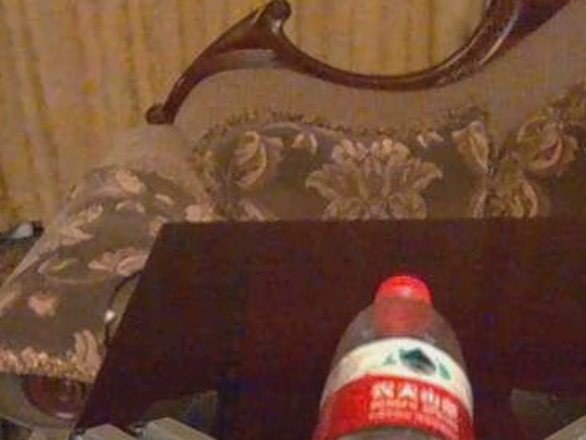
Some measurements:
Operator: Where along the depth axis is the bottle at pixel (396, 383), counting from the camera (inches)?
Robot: About 9.4 in.
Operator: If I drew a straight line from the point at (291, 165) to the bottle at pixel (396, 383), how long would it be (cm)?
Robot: Looks like 118.0 cm.
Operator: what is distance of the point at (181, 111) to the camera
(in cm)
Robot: Estimated at 161.2 cm.
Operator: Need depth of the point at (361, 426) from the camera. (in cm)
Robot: 22.3 cm, roughly.
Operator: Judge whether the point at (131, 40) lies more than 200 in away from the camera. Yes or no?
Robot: no
